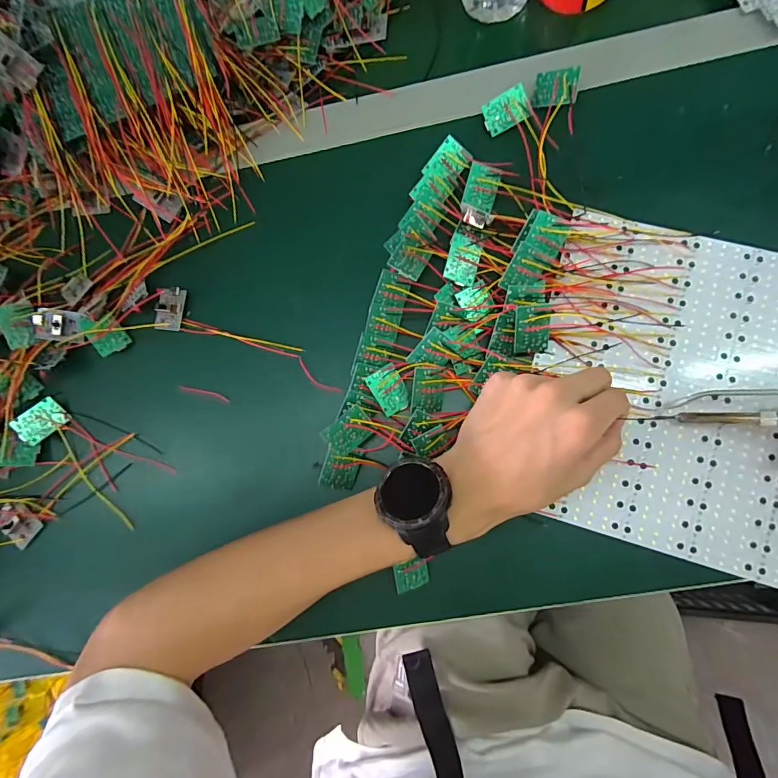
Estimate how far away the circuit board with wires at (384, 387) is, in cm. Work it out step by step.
Endpoints: (378, 369), (403, 411)
True span ≈ 3.7 cm
Apparent span = √((403 − 378)² + (411 − 369)²) = 49 px
Focal length ≈ 430 px
Depth = focal length × true span / apparent span = 430 × 3.7 / 49 = 32.5 cm
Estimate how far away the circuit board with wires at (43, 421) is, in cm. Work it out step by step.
Endpoints: (18, 437), (61, 406)
True span ≈ 4.5 cm
Apparent span = √((61 − 18)² + (437 − 406)²) = 53 px
Depth = focal length × true span / apparent span = 430 × 4.5 / 53 = 36.5 cm
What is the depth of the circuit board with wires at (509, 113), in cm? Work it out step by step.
Endpoints: (484, 124), (529, 98)
True span ≈ 4.2 cm
Apparent span = √((529 − 484)² + (124 − 98)²) = 52 px
Depth = focal length × true span / apparent span = 430 × 4.2 / 52 = 34.7 cm
